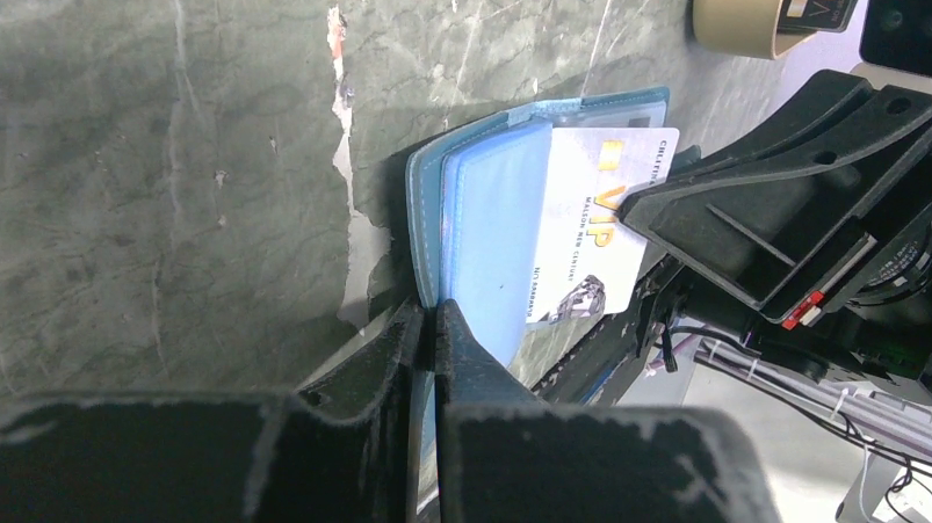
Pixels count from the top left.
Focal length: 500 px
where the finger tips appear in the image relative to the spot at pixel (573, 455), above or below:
above
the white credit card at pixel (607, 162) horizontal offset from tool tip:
right: 62 mm
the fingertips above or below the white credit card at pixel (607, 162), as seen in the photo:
below
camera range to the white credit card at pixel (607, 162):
185 mm
